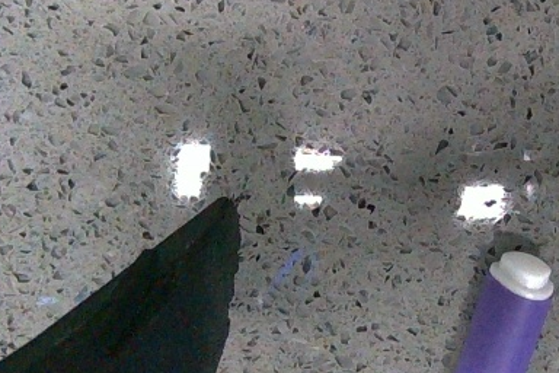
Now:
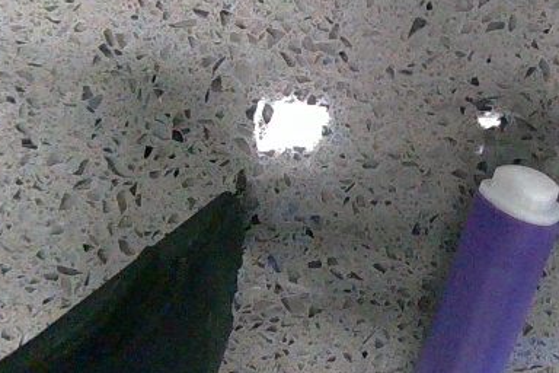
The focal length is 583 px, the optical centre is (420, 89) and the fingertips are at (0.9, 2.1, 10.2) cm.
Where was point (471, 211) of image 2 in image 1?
[483, 288]
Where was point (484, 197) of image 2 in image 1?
[492, 276]
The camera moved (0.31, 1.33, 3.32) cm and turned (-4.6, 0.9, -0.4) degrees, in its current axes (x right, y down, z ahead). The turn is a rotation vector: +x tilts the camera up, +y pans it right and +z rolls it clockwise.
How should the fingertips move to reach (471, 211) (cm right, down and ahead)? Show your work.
Same point in image 1: (483, 288)
Lens distortion: small
With the camera's turn undone = (483, 288) rotated by (4.6, -0.9, 0.4) degrees = (471, 237)
Parallax in y = 237 - 211 = 26 px
Pixels from centre = 237 - 89 = 148 px
Depth = (focal length · move down - pixels from centre · move ahead) / parallax = (583 · 1.33 - 148 · 3.32) / 26 = (775.39 - 491.36) / 26 = 284.03 / 26 = 10.9 cm
Right of the camera = (x - centre x) · depth / focal length = (471 - 420) · 10.9 / 583 = 1.0 cm
Down from the camera = (y - centre y) · depth / focal length = (211 - 89) · 10.9 / 583 = 2.3 cm
From the fingertips = (right, down, depth) - fingertips = (1.0, 2.3, 10.9) - (0.9, 2.1, 10.2) = (0.1, 0.2, 0.7) cm
Would the fingertips close on that exact spot? maybe
